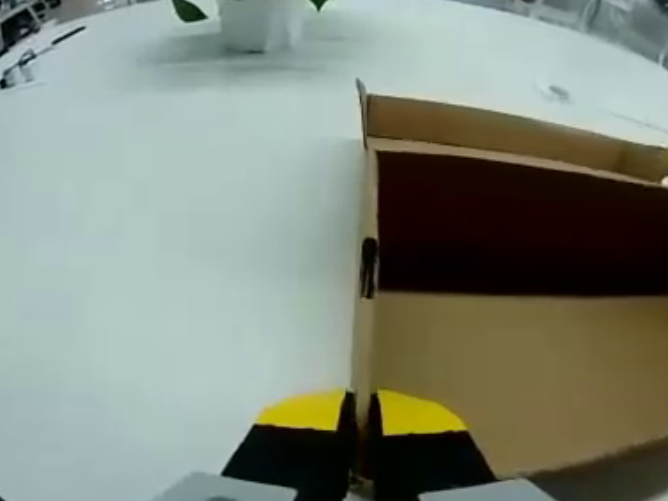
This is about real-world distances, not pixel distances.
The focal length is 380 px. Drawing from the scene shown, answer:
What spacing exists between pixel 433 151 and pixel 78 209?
309mm

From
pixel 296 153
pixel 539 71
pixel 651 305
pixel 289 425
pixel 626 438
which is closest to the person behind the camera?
pixel 289 425

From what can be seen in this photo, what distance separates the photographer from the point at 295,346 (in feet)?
0.71

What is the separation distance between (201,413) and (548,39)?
37.94 inches

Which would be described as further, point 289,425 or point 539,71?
point 539,71

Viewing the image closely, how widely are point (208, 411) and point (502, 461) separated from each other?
0.16m

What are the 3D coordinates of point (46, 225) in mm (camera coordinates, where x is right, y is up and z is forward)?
(-271, 16, 274)

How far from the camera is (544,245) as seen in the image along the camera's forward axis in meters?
0.21

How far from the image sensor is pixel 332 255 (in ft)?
0.85

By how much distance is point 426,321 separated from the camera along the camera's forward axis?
21.2 centimetres

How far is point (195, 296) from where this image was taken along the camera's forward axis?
0.776 feet

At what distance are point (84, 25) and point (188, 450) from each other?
1.22 metres

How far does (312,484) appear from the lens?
0.07 metres

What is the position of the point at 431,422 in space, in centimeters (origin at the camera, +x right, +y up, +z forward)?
(2.5, -4.6, 8.8)

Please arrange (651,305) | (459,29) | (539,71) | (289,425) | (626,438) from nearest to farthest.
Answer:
(289,425) < (626,438) < (651,305) < (539,71) < (459,29)

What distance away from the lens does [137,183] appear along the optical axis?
310 mm

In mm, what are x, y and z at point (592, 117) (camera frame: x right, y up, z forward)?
(375, 188, 422)

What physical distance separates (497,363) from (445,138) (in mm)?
213

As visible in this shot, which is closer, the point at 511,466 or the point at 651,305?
the point at 511,466

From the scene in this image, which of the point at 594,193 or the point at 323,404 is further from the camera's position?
the point at 594,193

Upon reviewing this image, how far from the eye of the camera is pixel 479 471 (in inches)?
2.61

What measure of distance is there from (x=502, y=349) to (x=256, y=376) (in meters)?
0.14

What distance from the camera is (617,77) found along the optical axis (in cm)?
57.4
